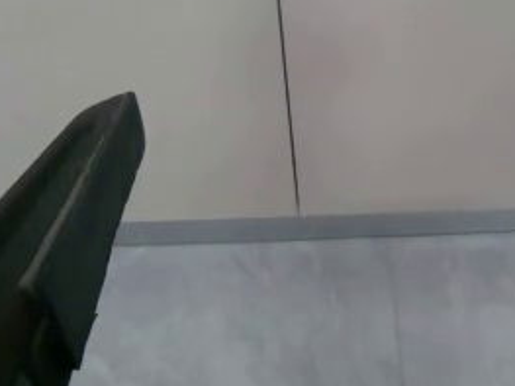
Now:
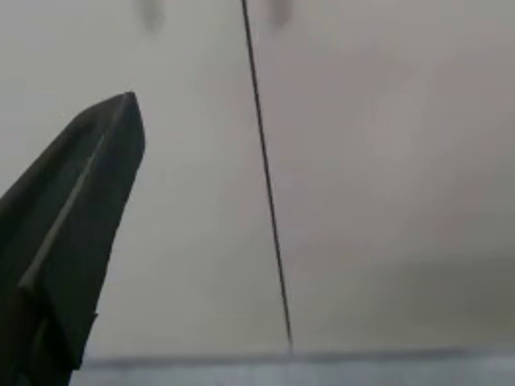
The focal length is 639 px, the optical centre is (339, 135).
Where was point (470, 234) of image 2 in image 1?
[433, 91]
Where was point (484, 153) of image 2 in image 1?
[440, 18]
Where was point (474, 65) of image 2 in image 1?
out of view
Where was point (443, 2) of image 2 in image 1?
out of view
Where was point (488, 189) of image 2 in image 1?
[444, 49]
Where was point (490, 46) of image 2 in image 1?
out of view
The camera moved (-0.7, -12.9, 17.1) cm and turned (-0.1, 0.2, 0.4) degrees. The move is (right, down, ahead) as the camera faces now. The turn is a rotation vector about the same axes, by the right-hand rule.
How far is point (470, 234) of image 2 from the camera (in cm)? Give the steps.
Same point in image 1: (433, 91)
Lens distortion: small
With the camera's turn undone = (433, 91) rotated by (0.1, -0.2, -0.4) degrees = (430, 89)
Shift in y = 89 - 234 = -145 px
Pixels from centre = 89 - 135 = -46 px
Depth = (focal length * move down - pixels from centre * move ahead) / shift = (639 * (-12.9) - (-46) * 17.1) / (-145) = (-8243.1 - (-786.6)) / (-145) = -7456.5 / (-145) = 51.4 cm
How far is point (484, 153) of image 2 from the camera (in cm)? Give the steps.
Same point in image 1: (440, 18)
Lens distortion: small
With the camera's turn undone = (440, 18) rotated by (0.1, -0.2, -0.4) degrees = (437, 16)
Shift in y = 16 - 153 = -137 px
Pixels from centre = 16 - 135 = -119 px
Depth = (focal length * move down - pixels from centre * move ahead) / shift = (639 * (-12.9) - (-119) * 17.1) / (-137) = (-8243.1 - (-2034.9)) / (-137) = -6208.2 / (-137) = 45.3 cm
